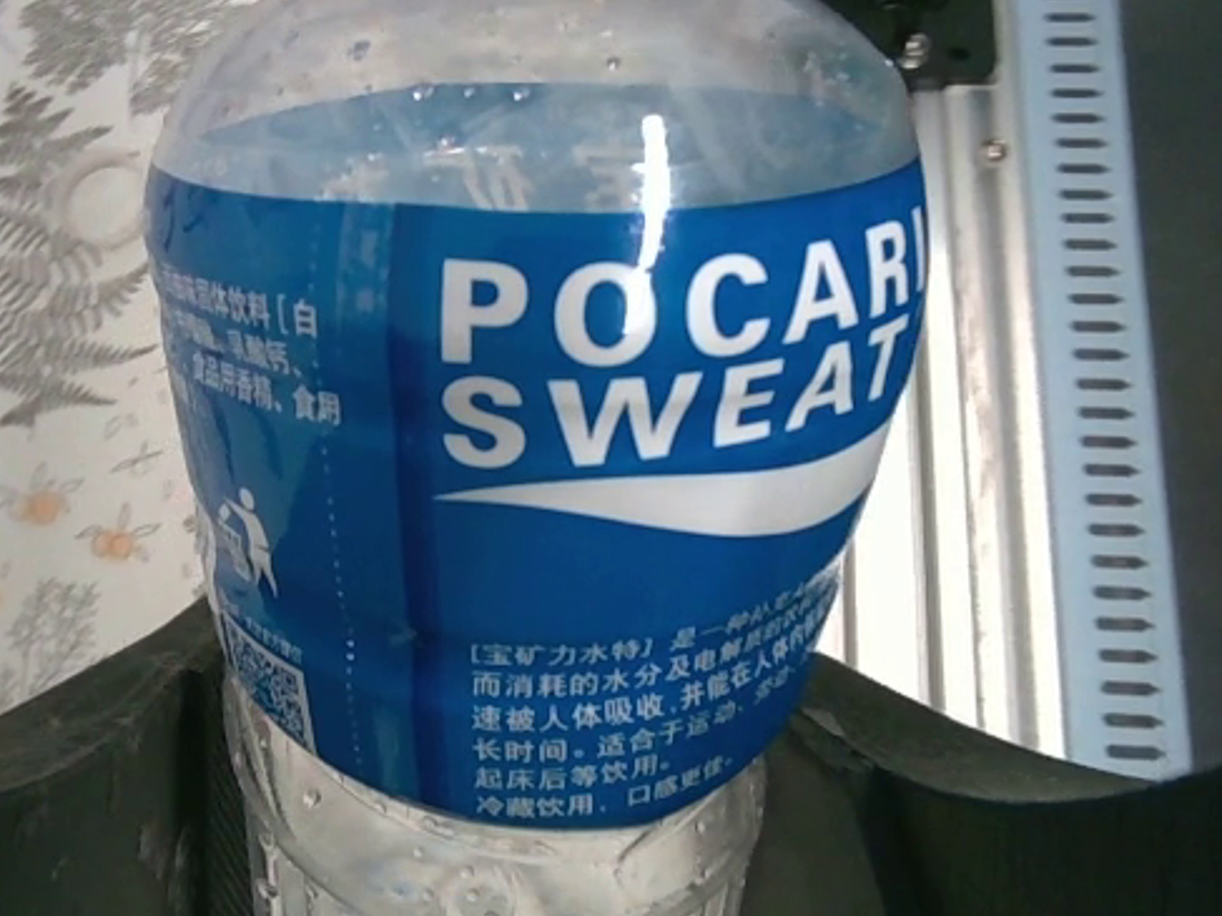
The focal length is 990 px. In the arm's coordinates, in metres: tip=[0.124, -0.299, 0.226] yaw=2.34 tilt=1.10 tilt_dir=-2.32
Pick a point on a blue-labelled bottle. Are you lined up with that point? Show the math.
Blue-labelled bottle: pixel (535, 407)
Spot straight below the gripper: (483, 580)
Gap right in the image ~ 0.013 m
Gap up in the image ~ 0.000 m
Image right, in the arm's axes = (cos(yaw), sin(yaw)) = (cos(2.34), sin(2.34)) = (-0.696, 0.718)
Image up, in the arm's axes = (-sin(yaw), cos(yaw)) = (-0.718, -0.696)
Move = gap right * image right + gap up * image up = 0.013 * (-0.696, 0.718) + 0.000 * (-0.718, -0.696) = (-0.009, 0.009) m
Goal = tip + move = (0.124, -0.299) + (-0.009, 0.009) = (0.115, -0.290) m
Length of the move = sqrt((-0.009)**2 + 0.009**2) = 0.013 m
Lined up (within 0.02 m)? 0.013 < 0.02, so yes
